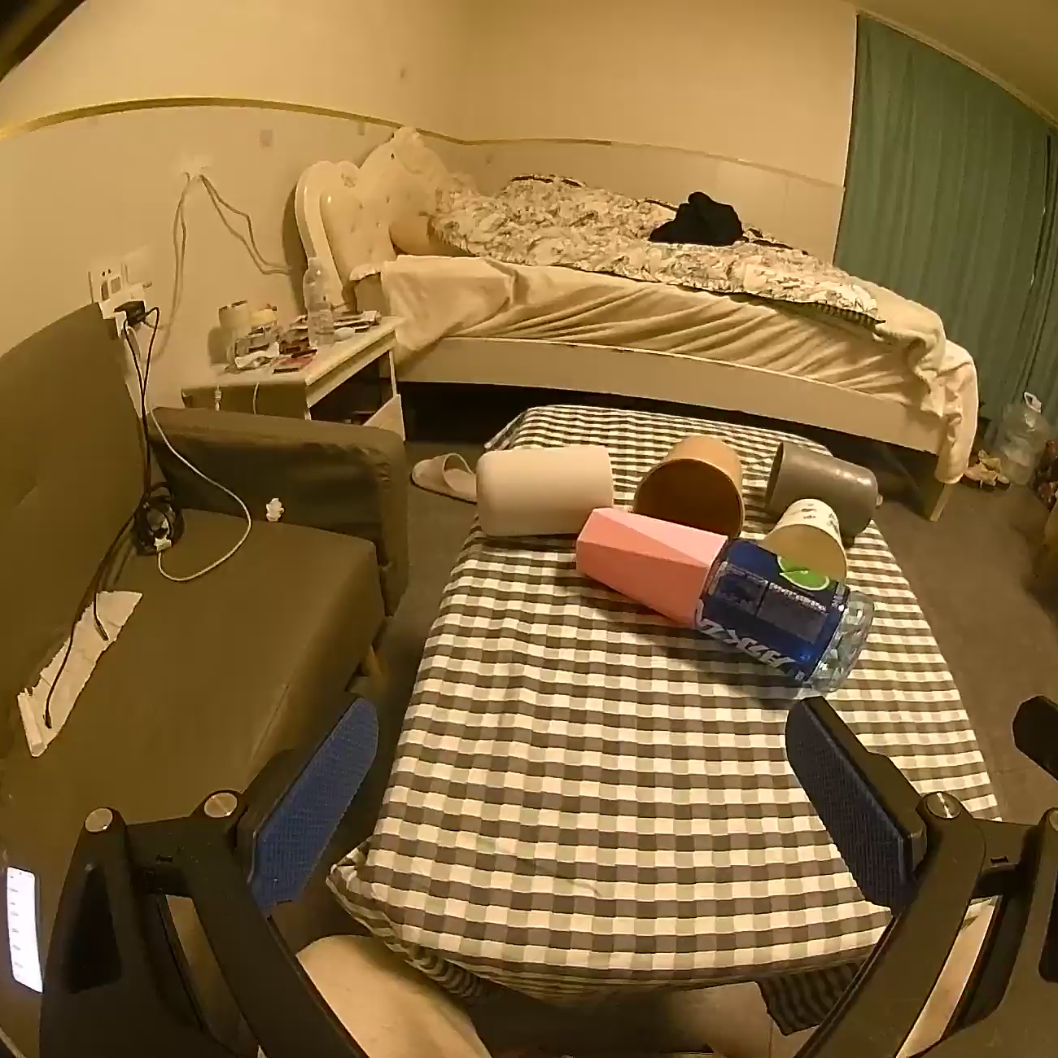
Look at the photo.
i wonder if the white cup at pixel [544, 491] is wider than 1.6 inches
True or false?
true

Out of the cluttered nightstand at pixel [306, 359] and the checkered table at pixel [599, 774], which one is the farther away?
Probably the cluttered nightstand.

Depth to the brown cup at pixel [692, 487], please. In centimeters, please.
The depth is 37 centimeters.

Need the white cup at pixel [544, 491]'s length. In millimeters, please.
102 millimeters.

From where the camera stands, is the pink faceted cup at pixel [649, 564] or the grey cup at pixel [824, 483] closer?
Pretty sure it's the pink faceted cup.

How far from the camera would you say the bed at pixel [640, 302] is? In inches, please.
Roughly 46 inches from the viewpoint.

